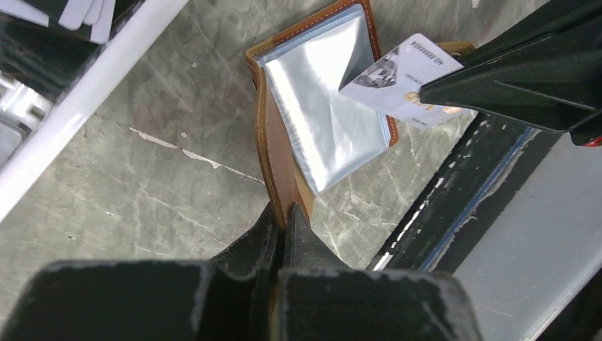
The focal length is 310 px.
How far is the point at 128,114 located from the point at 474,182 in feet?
0.93

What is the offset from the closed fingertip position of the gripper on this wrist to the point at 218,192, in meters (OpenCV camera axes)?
(-0.044, -0.005, 0.037)

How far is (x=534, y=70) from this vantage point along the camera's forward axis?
5.58 inches

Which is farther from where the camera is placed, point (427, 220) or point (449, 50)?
point (427, 220)

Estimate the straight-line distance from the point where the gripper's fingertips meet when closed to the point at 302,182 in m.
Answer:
0.04

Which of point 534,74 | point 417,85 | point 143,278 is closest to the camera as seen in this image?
point 143,278

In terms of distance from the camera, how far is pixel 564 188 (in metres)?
0.36

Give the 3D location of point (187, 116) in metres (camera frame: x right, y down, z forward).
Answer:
(-0.059, -0.029, 0.159)

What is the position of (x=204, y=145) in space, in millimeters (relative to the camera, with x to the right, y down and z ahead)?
(-53, -15, 170)

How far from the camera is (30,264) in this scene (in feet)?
0.53

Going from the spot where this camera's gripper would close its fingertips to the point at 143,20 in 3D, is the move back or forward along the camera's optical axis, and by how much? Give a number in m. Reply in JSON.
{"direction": "back", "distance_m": 0.049}

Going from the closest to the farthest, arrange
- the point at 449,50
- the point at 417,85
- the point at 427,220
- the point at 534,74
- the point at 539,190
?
the point at 534,74, the point at 417,85, the point at 449,50, the point at 427,220, the point at 539,190

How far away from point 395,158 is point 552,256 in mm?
391

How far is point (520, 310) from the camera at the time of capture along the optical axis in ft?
1.62

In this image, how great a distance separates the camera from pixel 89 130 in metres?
0.14

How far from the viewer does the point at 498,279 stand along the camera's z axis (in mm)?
402

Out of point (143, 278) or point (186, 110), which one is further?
point (186, 110)

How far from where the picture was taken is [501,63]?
0.15 m

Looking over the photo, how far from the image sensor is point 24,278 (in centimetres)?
16.2

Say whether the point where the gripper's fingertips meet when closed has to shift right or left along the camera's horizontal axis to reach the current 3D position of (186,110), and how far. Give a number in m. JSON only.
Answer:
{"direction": "left", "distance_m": 0.053}

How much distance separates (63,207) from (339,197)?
0.549 feet

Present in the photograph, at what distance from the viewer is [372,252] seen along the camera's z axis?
0.27 meters

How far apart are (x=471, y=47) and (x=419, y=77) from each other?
0.07 meters

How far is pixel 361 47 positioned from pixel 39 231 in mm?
196

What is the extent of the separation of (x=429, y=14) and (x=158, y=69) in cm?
16.3

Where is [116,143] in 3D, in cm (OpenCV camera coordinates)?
(-9.1, -1.5, 15.1)

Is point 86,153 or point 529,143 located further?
point 529,143
